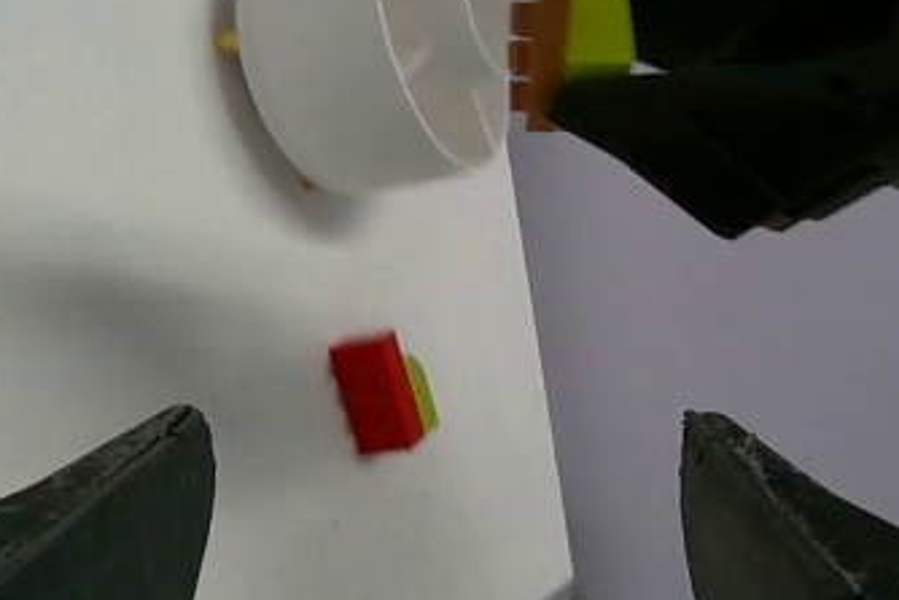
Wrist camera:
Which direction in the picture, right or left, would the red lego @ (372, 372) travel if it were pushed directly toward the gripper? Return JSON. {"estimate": "right"}
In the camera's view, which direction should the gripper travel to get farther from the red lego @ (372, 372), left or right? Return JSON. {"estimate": "right"}
